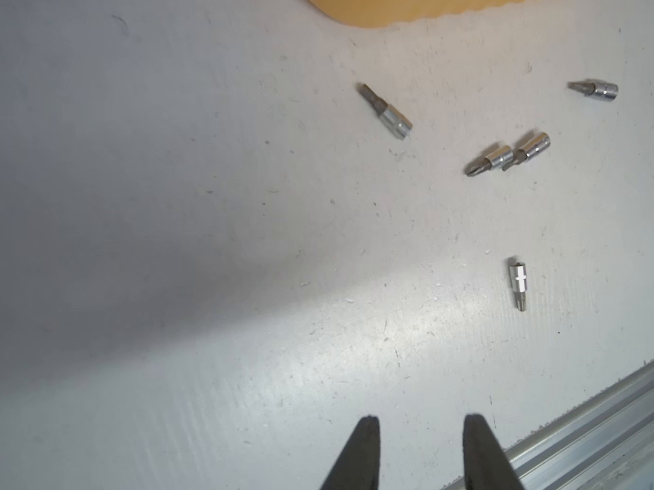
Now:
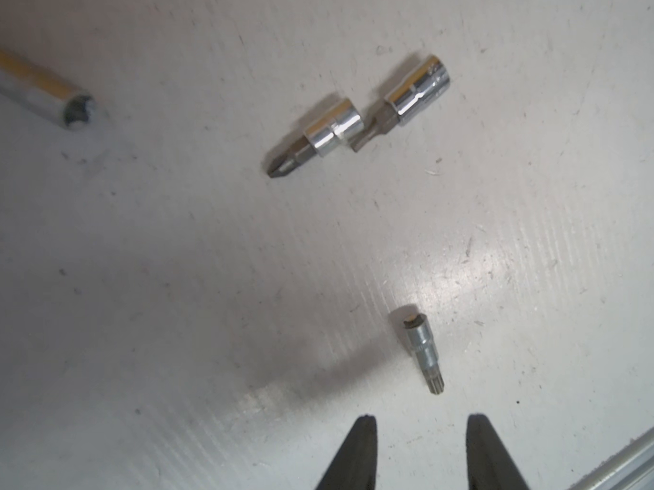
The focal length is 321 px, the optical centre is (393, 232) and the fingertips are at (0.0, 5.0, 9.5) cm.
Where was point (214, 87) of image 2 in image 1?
[450, 131]
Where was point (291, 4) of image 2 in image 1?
[485, 100]
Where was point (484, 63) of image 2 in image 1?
[559, 139]
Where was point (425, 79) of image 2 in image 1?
[540, 142]
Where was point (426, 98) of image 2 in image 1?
[539, 151]
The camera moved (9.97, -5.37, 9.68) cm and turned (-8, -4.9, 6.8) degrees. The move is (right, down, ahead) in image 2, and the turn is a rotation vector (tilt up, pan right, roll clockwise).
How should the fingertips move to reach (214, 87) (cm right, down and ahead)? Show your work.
Same point in image 1: (450, 131)
Lens distortion: small
Without the rotation = (450, 131) rotated by (8, 4.9, -6.8) degrees = (467, 68)
Parallax in x = 467 − 214 = 253 px
Pixels from centre = 467 − 393 = 74 px
Depth = (focal length × move right − pixels from centre × move ahead) ÷ parallax = (321 × 9.97 − 74 × 9.68) ÷ 253 = (3200.37 − 716.32) ÷ 253 = 2484.05 ÷ 253 = 9.8 cm
Right of the camera ≈ -5.5 cm
Down from the camera ≈ -4.2 cm
Offset = (right, down, depth) − fingertips = (-5.5, -4.2, 9.8) − (0.0, 5.0, 9.5) = (-5.5, -9.2, 0.3) cm
Would the fingertips close on that exact spot? no
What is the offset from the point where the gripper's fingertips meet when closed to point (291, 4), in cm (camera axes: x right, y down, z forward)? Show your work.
Same point in image 1: (485, 100)
Lens distortion: small
Without the rotation = (485, 100) rotated by (8, 4.9, -6.8) degrees = (503, 26)
Parallax in x = 503 − 291 = 212 px
Pixels from centre = 503 − 393 = 110 px
Depth = (focal length × move right − pixels from centre × move ahead) ÷ parallax = (321 × 9.97 − 110 × 9.68) ÷ 212 = (3200.37 − 1064.8) ÷ 212 = 2135.57 ÷ 212 = 10.1 cm
Right of the camera ≈ -3.2 cm
Down from the camera ≈ -6.8 cm
Offset = (right, down, depth) − fingertips = (-3.2, -6.8, 10.1) − (0.0, 5.0, 9.5) = (-3.2, -11.8, 0.6) cm
Would the fingertips close on that exact spot? no
